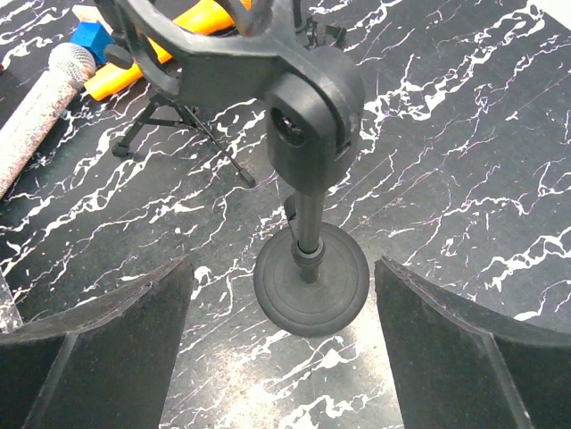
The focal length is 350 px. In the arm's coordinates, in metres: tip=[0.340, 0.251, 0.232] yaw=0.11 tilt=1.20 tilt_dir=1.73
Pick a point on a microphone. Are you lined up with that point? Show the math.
Microphone: pixel (72, 63)
Going straight down, the gripper lands at: (307, 307)
Error right in the picture ≈ -0.279 m
Error up in the picture ≈ 0.284 m
Picture right, in the arm's axes = (cos(yaw), sin(yaw)) = (cos(0.11), sin(0.11)) = (0.994, 0.110)
Picture up, in the arm's axes = (-sin(yaw), cos(yaw)) = (-0.110, 0.994)
Move = error right × picture right + error up × picture up = -0.279 × (0.994, 0.110) + 0.284 × (-0.110, 0.994) = (-0.309, 0.252) m
Goal = tip + move = (0.340, 0.251) + (-0.309, 0.252) = (0.031, 0.503) m
Distance to move = √((-0.309)² + 0.252²) = 0.399 m
Lined up (within 0.02 m)? 0.399 ≥ 0.02, so no
